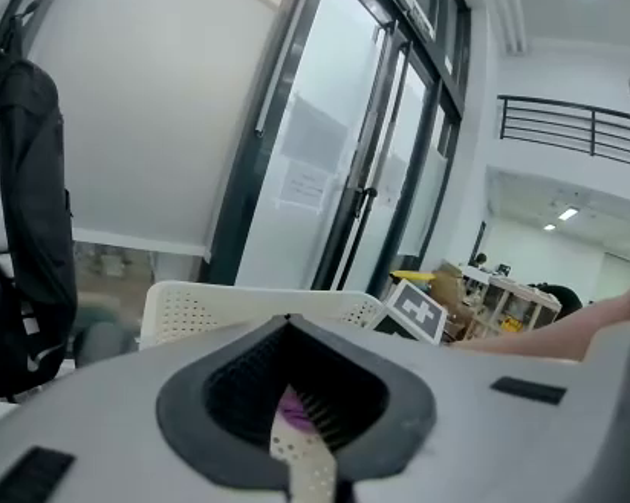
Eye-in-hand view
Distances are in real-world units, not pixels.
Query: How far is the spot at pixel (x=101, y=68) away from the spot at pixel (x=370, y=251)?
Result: Approximately 206 centimetres
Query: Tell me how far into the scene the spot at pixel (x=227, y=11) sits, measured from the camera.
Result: Approximately 58 centimetres
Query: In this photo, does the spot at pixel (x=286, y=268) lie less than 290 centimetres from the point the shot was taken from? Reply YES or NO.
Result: YES
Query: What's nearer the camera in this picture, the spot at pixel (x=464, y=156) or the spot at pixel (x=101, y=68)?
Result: The spot at pixel (x=101, y=68)
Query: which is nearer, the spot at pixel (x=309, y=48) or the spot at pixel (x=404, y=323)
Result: The spot at pixel (x=404, y=323)
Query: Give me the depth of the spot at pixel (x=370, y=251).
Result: Approximately 199 centimetres
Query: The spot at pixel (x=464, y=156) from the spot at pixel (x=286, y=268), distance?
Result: Approximately 263 centimetres
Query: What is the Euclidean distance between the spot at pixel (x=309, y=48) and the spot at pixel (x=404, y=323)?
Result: Approximately 126 centimetres
